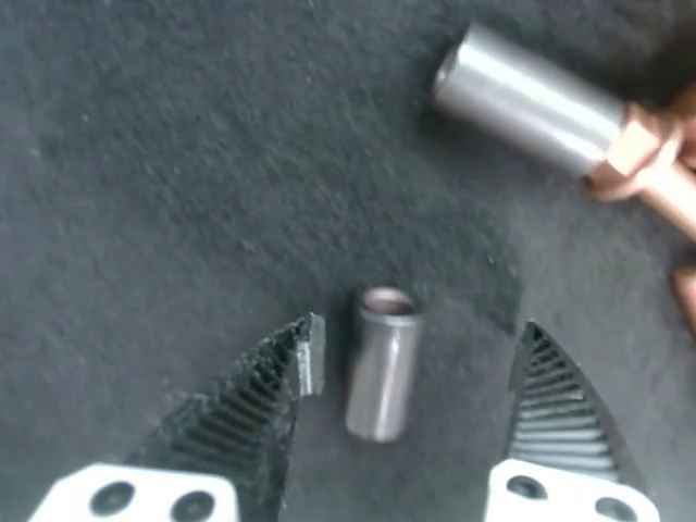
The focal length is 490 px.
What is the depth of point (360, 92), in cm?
10.6
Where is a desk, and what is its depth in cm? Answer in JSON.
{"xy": [164, 163], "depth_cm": 11.4}
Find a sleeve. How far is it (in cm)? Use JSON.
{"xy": [383, 361], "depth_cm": 12.1}
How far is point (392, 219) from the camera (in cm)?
11.7
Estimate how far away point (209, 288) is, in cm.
12.6
